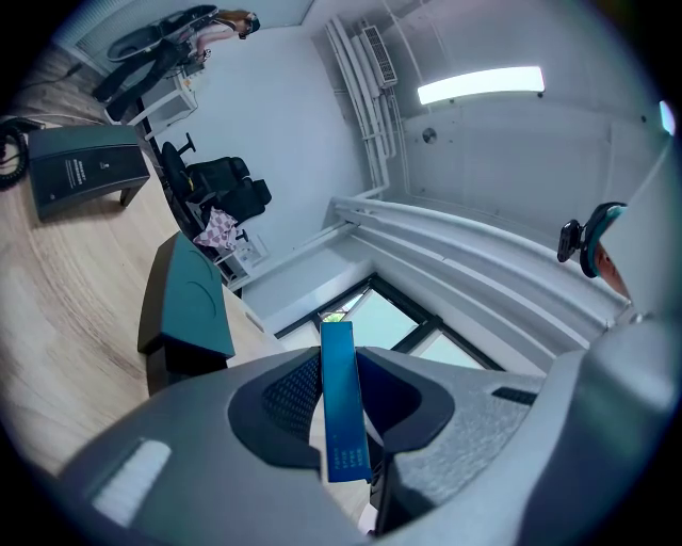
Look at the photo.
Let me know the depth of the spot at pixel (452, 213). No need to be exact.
roughly 1.8 m
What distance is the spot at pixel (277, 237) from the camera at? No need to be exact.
roughly 2.4 m
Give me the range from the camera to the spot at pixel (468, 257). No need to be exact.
roughly 1.0 m
